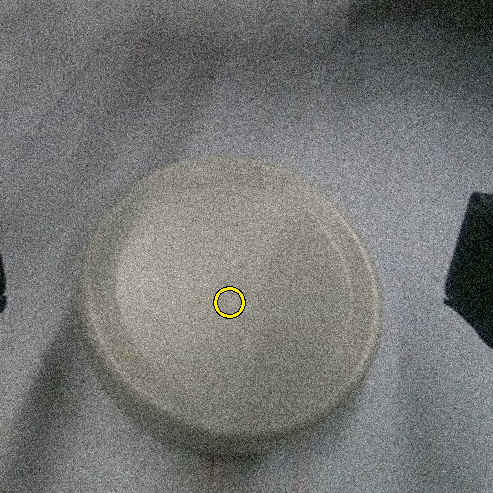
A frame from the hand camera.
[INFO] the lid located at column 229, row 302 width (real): 8 cm
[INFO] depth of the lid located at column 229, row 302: 12 cm
